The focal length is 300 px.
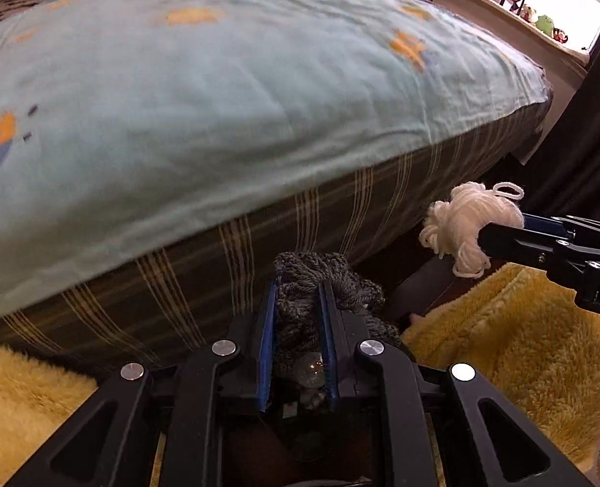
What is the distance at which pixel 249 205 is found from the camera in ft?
0.430

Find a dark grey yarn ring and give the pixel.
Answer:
(323,275)

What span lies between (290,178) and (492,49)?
416mm

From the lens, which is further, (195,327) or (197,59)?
(195,327)

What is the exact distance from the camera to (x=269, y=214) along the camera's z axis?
0.140 m

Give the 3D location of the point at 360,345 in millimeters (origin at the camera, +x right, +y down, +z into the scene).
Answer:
(16, 28, 77)

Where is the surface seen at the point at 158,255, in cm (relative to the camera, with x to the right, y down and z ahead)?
(-6.0, 0.6, 11.7)

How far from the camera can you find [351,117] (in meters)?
0.148

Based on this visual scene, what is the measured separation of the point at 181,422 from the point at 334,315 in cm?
5.7

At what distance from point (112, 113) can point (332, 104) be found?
106mm

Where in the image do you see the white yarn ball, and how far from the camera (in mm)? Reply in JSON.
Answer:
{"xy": [468, 224], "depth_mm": 147}

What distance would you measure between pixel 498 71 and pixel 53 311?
0.460 metres

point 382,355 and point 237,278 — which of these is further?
point 237,278

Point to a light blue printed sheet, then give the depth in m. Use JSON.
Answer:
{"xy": [201, 88], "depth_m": 0.115}

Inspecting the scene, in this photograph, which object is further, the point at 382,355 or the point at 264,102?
the point at 264,102

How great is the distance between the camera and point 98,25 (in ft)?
0.502

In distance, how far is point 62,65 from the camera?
11.2 centimetres

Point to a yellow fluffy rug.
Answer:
(517, 355)

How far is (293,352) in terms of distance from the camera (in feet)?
0.371

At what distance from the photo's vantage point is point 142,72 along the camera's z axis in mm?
113

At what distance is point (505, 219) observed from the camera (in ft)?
0.455
